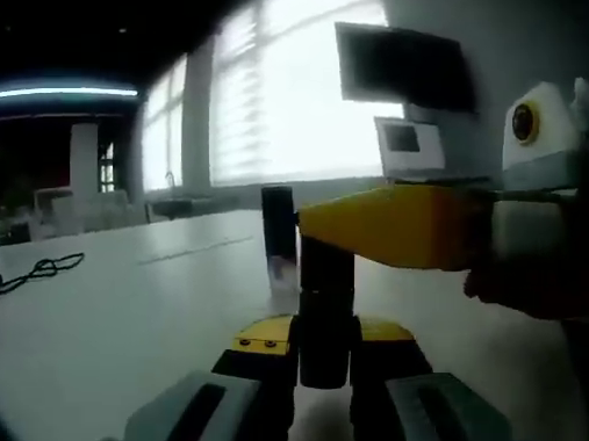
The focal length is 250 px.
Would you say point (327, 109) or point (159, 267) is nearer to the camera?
point (159, 267)

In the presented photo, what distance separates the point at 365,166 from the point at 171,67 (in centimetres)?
312.4

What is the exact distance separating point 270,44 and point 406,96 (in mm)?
1365

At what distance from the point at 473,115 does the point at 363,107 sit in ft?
2.008

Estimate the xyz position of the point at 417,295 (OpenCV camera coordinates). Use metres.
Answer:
(0.129, 0.081, 0.232)

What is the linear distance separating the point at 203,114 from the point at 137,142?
85.52 inches

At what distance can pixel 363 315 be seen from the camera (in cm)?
21.1

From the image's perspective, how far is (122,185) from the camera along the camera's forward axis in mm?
4097

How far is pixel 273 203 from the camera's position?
0.263 metres

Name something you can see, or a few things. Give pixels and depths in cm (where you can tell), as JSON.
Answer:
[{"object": "dark cosmetic bottle", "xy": [325, 306], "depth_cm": 10.2}, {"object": "white worktop", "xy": [107, 324]}, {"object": "dark cylinder", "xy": [278, 225], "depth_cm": 26.5}]

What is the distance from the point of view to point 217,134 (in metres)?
2.074

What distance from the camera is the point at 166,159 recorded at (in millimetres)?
2773

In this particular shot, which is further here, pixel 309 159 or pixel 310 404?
pixel 309 159

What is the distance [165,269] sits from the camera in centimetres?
37.4

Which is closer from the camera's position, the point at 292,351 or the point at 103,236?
the point at 292,351

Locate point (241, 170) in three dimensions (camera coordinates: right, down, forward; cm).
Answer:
(-42.9, -39.9, 192.4)

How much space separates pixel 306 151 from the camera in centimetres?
152.5

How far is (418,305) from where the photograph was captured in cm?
21.0
